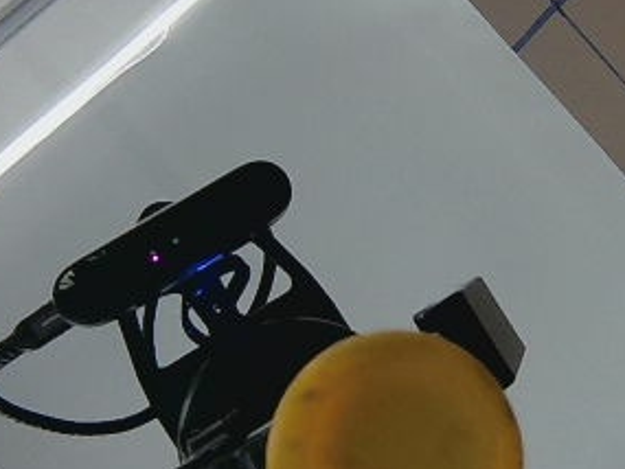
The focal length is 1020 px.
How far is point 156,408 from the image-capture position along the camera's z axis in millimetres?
347

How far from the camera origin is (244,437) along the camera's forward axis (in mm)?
269

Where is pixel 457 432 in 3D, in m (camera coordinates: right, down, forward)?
(0.022, 0.030, 0.151)

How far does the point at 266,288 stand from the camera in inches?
13.87

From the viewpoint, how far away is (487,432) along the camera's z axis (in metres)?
0.152

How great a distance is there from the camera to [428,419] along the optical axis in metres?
0.152

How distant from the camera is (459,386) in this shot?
15.4 centimetres

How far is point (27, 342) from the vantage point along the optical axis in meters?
0.365

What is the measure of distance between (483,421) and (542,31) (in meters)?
1.165

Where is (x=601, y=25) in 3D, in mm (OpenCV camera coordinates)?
(318, -231, 1097)

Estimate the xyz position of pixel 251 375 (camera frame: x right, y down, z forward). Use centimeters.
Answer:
(-1.9, 4.4, 32.4)

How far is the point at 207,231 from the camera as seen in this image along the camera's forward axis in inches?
13.64

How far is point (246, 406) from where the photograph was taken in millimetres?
319
